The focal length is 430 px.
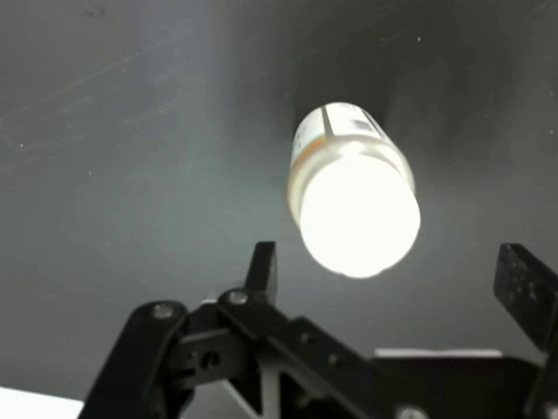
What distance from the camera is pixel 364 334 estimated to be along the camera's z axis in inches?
11.62

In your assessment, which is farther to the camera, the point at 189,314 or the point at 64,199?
the point at 64,199

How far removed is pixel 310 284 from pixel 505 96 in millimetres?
161

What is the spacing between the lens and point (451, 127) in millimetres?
232

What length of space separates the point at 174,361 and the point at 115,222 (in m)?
0.183

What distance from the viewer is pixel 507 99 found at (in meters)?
0.225

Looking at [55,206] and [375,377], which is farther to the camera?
[55,206]

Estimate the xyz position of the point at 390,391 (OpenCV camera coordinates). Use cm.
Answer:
(2.0, 3.2, 7.3)

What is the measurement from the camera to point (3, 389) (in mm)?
331

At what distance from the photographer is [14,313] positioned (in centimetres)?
30.1

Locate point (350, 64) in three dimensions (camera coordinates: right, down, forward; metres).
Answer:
(0.037, -0.076, 0.222)

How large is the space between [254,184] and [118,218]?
0.086 m

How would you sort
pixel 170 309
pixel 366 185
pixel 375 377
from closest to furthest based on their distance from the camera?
pixel 375 377 → pixel 170 309 → pixel 366 185

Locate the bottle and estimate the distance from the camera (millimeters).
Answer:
[356,210], 143 millimeters

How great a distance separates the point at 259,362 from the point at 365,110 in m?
0.168

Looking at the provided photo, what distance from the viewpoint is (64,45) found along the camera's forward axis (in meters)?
0.228

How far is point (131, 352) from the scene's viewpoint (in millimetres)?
96

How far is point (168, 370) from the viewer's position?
0.318ft
